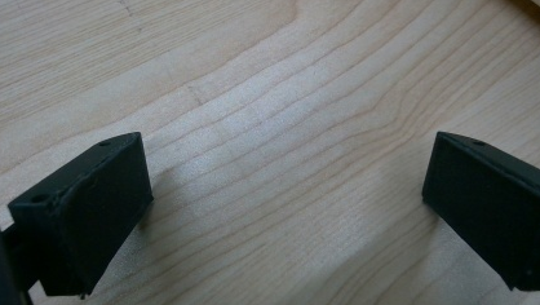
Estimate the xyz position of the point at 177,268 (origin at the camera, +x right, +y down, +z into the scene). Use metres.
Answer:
(-0.029, 0.037, 0.089)

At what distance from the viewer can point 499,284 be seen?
0.09 metres

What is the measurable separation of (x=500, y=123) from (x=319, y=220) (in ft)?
0.28

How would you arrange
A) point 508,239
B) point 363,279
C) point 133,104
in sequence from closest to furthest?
point 508,239, point 363,279, point 133,104

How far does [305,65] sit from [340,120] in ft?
0.10

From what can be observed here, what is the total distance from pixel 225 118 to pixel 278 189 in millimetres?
35

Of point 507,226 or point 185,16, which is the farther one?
point 185,16

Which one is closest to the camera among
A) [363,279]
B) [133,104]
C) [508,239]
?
[508,239]

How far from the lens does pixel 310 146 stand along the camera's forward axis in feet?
0.35

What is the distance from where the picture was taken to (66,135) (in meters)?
0.10

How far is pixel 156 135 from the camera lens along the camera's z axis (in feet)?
0.35

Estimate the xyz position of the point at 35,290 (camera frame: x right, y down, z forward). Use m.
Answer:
(-0.064, 0.038, 0.076)

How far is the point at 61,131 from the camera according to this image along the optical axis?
0.11 metres

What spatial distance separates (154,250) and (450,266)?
3.79 inches

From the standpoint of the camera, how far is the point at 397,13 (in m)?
0.13

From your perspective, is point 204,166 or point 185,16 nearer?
point 204,166

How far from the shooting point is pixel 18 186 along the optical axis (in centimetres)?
9.8

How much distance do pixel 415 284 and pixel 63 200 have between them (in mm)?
98

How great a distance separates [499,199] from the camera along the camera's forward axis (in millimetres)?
64

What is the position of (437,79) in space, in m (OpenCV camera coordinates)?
(0.071, -0.031, 0.119)

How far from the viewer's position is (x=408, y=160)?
104 millimetres

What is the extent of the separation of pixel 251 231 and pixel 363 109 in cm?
6.5

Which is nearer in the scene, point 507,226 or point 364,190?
point 507,226
